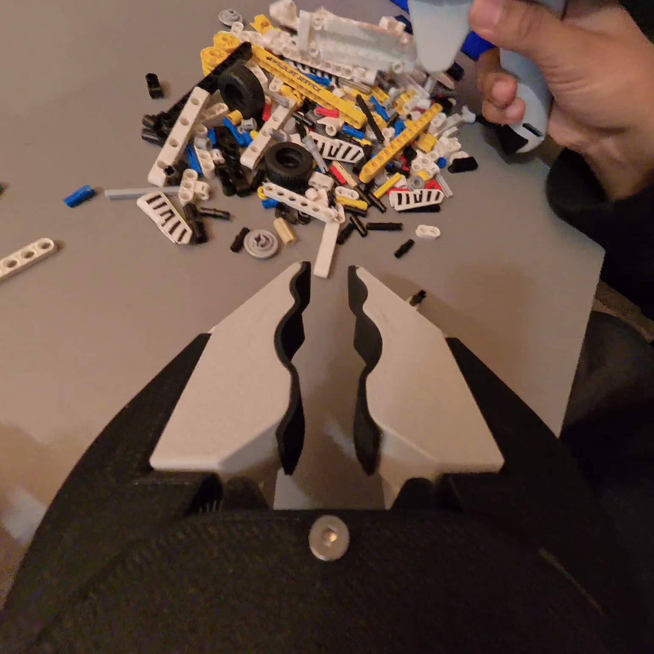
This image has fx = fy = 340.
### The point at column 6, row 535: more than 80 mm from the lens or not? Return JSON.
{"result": true}

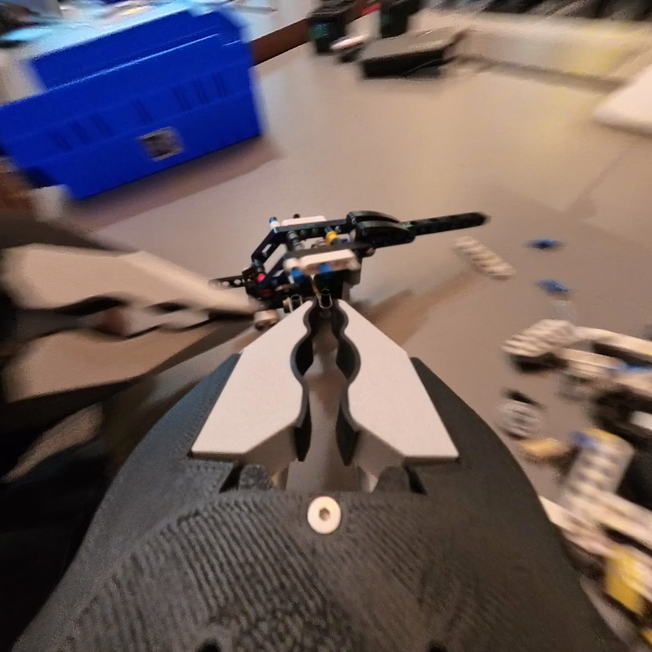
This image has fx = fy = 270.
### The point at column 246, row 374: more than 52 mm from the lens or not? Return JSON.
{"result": true}

